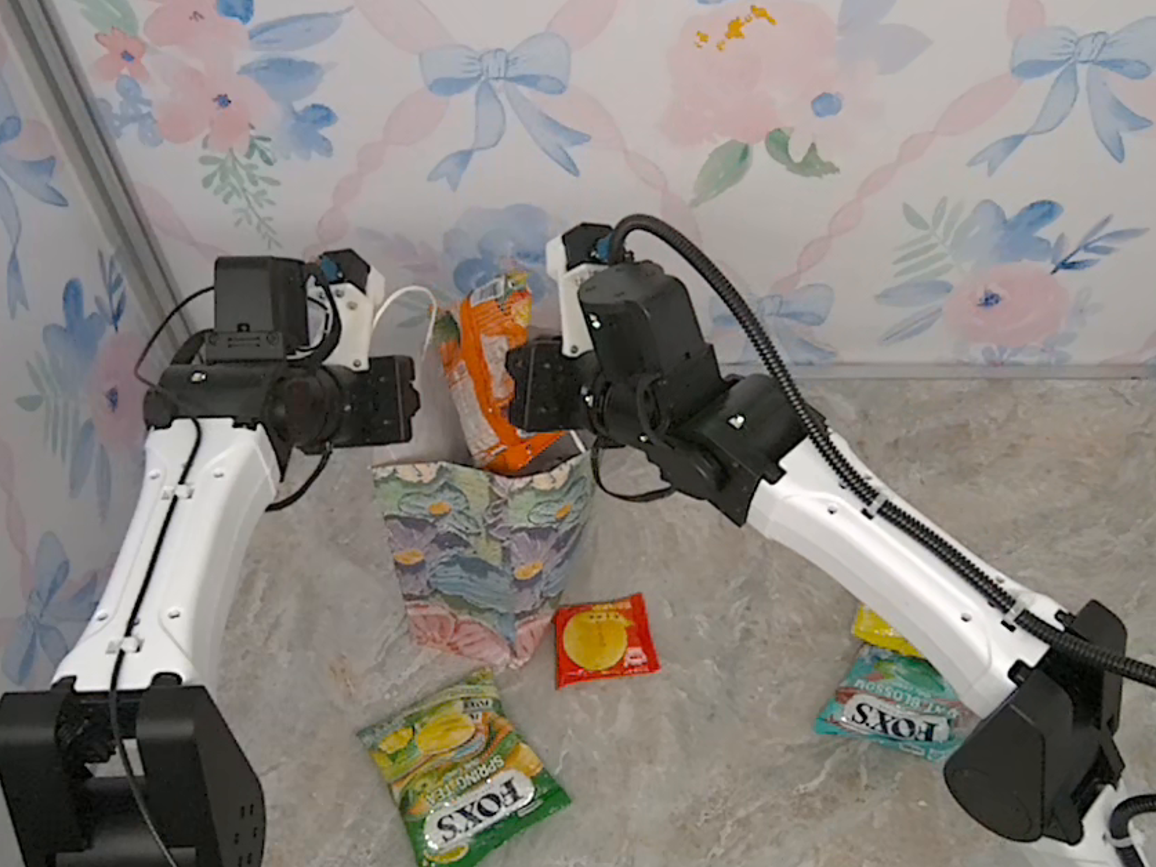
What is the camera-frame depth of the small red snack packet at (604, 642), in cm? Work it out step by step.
Actual span ≈ 10.1 cm
Edge pixels: (553, 650), (655, 633)
Span in the image = √((655 − 553)² + (650 − 633)²) = 103 px
Focal length ≈ 1030 px
Distance = focal length × actual span / span in the image = 1030 × 10.1 / 103 = 101.0 cm
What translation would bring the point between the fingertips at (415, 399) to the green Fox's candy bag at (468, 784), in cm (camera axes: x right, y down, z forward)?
4.4, 32.9, 0.9
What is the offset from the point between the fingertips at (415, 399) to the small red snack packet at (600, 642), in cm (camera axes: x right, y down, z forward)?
15.3, 22.4, 11.5
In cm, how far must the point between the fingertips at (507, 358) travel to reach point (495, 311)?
3.9
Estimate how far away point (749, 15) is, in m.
0.948
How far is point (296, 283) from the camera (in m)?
0.689
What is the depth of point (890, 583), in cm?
57.7
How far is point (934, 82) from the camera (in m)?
0.989
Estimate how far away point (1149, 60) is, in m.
0.975
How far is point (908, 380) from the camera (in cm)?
122.5
